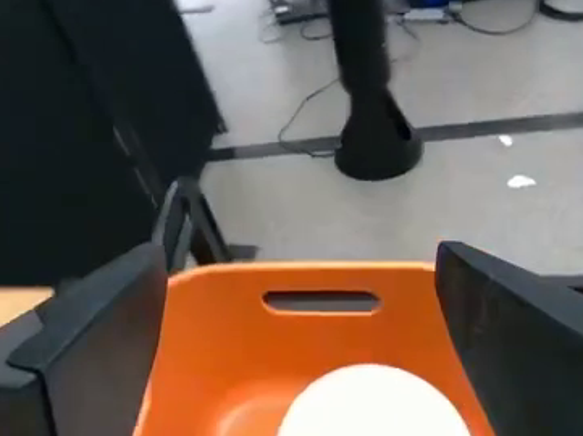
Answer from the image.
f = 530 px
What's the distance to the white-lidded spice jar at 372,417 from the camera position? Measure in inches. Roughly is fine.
5 inches.

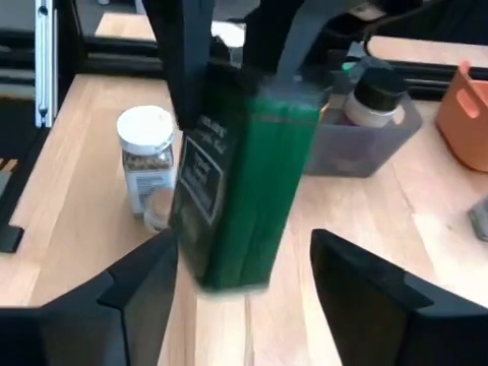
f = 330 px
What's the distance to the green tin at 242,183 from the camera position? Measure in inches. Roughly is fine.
4 inches.

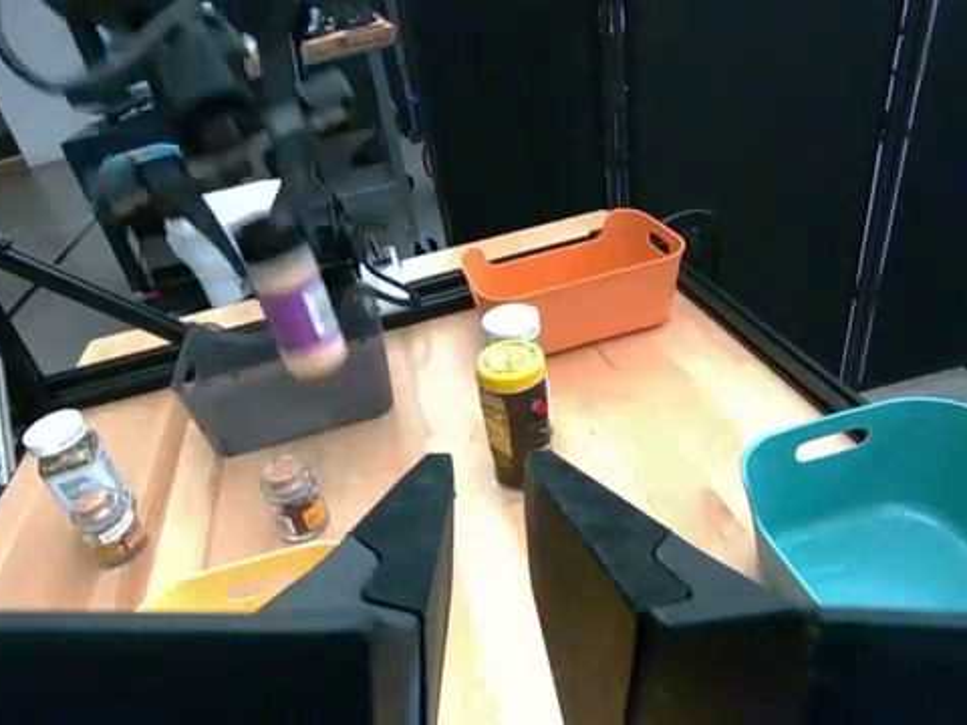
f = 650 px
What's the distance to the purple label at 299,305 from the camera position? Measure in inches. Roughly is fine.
17 inches.

